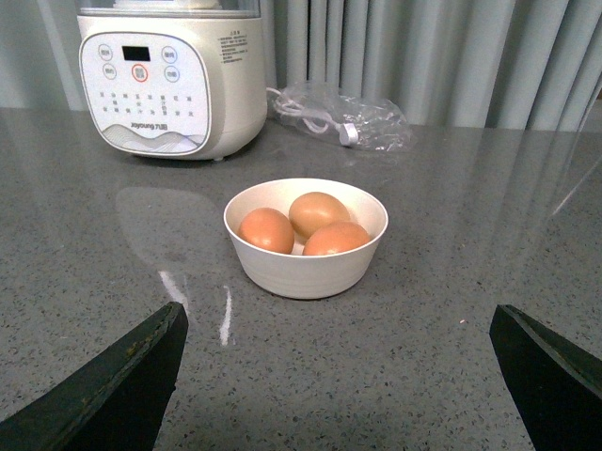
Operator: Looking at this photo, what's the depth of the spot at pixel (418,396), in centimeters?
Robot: Depth: 19.8 centimeters.
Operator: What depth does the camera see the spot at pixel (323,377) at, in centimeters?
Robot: Maybe 20.7 centimeters.
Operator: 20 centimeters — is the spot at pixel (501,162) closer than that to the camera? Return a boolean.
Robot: False
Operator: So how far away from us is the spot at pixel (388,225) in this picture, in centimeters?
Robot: Somewhere near 35.5 centimeters.
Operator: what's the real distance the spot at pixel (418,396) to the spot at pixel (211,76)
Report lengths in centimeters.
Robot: It's about 36.3 centimeters.
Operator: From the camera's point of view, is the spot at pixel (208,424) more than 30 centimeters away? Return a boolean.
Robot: False
